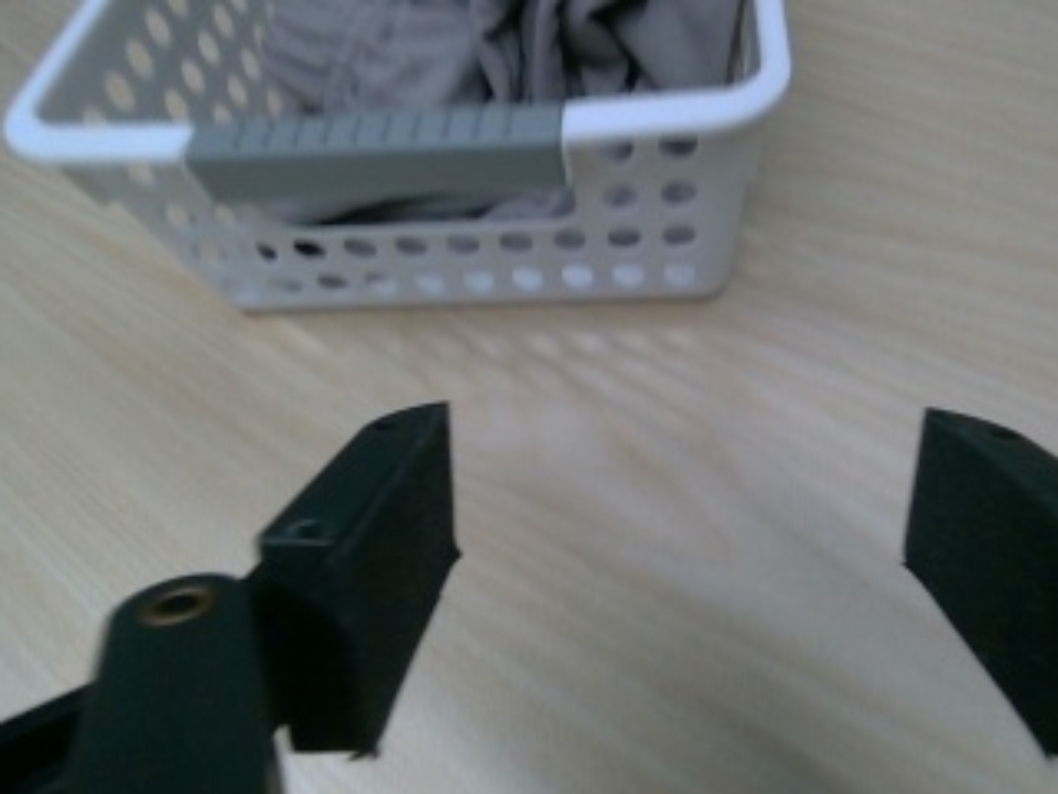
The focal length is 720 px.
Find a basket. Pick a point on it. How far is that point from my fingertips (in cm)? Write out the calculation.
Where the fingertips would meet: at (667, 438), depth ≈ 11.2 cm
Basket: at (130, 127), depth ≈ 15.4 cm
Ahead = object depth − fingertip depth = 15.4 − 11.2 = 4.2 cm
Right of the fingertips ≈ -11.3 cm
Down from the fingertips ≈ -6.5 cm
Straight-line distance = √(ahead² + right² + down²) = √(4.2² + (-11.3)² + (-6.5)²) = 13.7 cm
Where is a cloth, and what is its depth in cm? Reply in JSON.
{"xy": [362, 57], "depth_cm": 21.3}
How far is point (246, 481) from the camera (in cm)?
19.4
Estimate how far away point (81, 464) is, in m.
0.201
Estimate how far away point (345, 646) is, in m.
0.068
